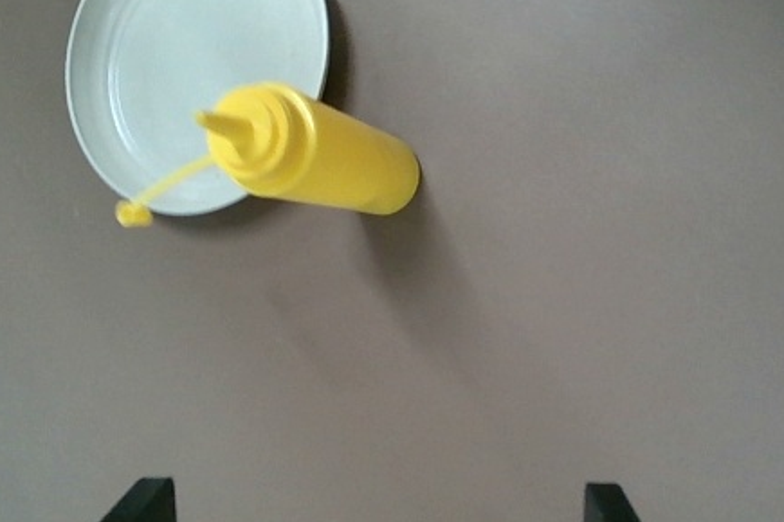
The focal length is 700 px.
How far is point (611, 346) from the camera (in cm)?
35.5
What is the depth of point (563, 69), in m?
0.38
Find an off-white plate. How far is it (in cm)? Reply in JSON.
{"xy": [204, 6], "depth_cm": 44.8}
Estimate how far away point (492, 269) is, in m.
0.38
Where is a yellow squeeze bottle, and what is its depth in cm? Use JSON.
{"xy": [289, 146], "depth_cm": 27.3}
